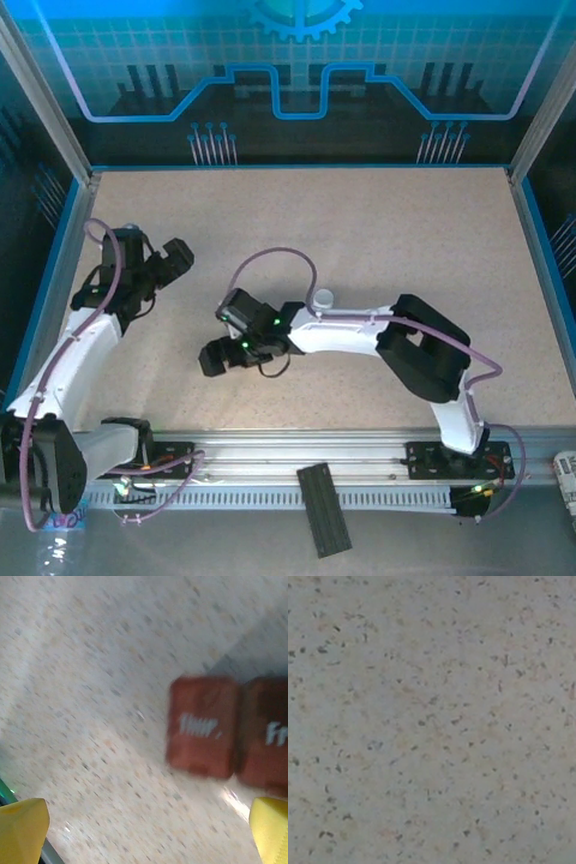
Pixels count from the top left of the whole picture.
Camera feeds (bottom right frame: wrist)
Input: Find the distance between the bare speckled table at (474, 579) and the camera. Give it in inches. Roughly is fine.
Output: The depth is 11in.
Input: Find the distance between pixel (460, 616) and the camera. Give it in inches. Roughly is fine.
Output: 11in from the camera.
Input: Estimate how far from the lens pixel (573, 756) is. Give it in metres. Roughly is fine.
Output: Somewhere near 0.29m.
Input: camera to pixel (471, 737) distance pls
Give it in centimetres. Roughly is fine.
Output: Close to 27cm.
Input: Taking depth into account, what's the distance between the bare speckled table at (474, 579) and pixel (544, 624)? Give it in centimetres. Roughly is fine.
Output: I get 4cm.
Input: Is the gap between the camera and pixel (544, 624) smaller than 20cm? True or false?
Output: False
